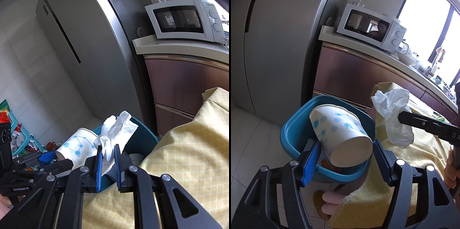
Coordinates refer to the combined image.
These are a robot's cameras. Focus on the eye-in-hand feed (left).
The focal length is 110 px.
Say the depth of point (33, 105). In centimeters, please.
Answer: Roughly 99.9 cm from the viewpoint.
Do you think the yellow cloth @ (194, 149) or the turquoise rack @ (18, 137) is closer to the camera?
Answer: Going with the yellow cloth.
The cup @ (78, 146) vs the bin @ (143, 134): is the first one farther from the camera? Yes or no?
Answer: no
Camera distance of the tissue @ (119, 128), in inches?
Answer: About 5.0 in from the camera.
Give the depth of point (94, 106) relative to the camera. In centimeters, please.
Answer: Looks like 129.6 cm.
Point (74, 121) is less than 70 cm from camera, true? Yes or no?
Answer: no
